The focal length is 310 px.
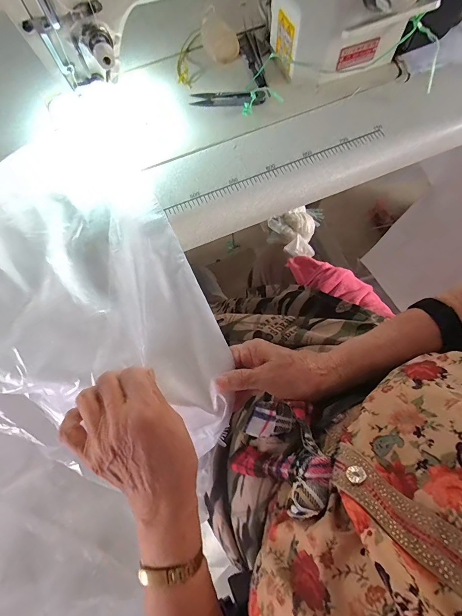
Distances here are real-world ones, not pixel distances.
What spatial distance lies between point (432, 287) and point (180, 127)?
1.773ft

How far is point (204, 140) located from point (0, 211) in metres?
0.256

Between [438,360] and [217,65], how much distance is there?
453 millimetres

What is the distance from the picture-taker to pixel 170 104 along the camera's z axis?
41.4 cm

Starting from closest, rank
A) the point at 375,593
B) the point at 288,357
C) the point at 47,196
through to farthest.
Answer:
1. the point at 375,593
2. the point at 288,357
3. the point at 47,196

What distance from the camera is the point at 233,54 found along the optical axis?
1.385ft

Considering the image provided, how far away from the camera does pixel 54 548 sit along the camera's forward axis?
0.490 meters

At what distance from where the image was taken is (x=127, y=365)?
1.023 feet

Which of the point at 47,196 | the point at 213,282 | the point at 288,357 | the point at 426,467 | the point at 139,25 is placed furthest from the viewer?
the point at 213,282

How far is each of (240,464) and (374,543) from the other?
0.169 metres

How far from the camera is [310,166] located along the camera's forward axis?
0.376 meters

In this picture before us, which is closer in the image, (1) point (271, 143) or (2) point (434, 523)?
(2) point (434, 523)

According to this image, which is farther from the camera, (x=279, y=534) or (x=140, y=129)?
(x=140, y=129)

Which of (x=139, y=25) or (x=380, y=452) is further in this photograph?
(x=139, y=25)

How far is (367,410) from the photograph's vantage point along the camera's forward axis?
0.257m

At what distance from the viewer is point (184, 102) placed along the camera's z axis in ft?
1.355

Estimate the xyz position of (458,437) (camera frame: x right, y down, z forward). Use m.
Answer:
(0.150, 0.086, 0.205)

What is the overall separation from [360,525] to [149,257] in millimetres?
306

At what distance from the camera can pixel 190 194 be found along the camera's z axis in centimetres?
37.3

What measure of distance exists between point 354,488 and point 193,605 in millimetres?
161

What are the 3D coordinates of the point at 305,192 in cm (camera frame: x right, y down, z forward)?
(9.2, -14.2, 38.4)

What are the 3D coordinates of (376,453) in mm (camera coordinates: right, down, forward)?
(107, 107, 230)

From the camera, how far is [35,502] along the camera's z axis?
1.591 ft
